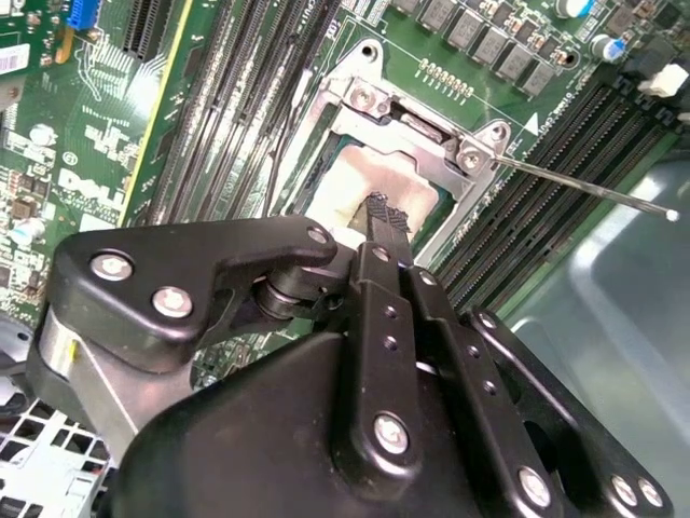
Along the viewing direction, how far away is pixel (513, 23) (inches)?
The depth is 5 in.

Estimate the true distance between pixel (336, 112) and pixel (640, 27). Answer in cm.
It's about 10 cm.

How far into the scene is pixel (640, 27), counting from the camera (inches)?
I'd estimate 6 in.

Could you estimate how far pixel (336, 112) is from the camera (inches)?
I'd say 6 in.

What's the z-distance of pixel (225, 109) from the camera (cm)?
15 cm.

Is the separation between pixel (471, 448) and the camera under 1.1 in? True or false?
false

